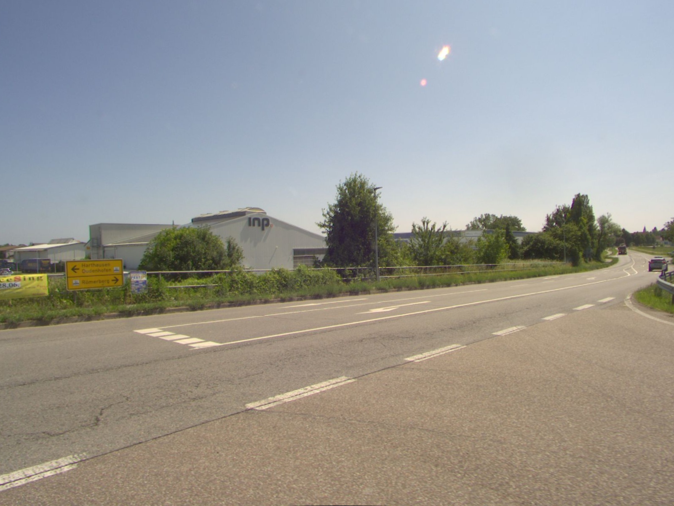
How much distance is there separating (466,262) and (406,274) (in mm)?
11202

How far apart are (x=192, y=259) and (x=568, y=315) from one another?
77.8 ft

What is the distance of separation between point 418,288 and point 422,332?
16092 mm

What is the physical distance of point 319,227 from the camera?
28.7 m

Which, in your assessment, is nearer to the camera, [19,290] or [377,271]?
[19,290]

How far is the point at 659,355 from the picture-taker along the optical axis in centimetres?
652

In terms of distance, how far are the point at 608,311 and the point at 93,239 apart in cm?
7063

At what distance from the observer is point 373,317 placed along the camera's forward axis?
451 inches

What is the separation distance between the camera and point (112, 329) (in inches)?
388

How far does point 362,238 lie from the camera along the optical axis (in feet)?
92.2

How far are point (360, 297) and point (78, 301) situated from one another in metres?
11.2

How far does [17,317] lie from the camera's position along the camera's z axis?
434 inches

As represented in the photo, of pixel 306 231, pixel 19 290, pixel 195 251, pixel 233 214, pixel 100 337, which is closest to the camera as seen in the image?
pixel 100 337

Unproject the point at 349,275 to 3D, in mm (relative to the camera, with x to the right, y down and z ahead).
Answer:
(745, 1282, 25158)

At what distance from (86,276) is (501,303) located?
14965 mm

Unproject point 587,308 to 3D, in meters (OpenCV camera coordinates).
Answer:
(7.92, 1.69, 13.02)

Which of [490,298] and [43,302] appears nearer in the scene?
[43,302]

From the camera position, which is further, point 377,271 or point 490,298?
point 377,271

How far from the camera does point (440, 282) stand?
87.4 ft

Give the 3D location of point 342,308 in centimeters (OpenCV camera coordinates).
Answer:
(20, 183, 1417)

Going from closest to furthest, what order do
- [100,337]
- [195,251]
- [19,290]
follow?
[100,337]
[19,290]
[195,251]

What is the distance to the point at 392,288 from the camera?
75.4 feet

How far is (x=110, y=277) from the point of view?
603 inches
